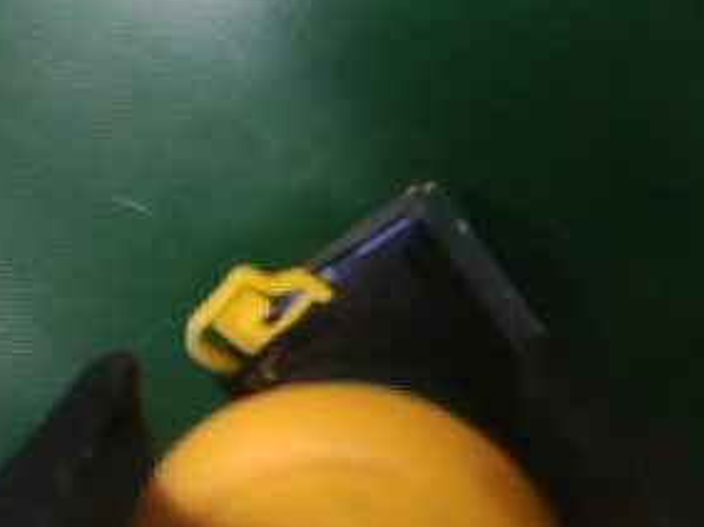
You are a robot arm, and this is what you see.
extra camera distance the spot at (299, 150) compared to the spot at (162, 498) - 81 mm
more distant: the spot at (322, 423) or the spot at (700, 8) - the spot at (700, 8)
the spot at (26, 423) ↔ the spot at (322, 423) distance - 106 mm
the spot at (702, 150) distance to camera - 176 mm
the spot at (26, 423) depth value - 190 mm
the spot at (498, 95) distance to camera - 175 mm
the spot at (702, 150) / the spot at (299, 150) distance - 58 mm
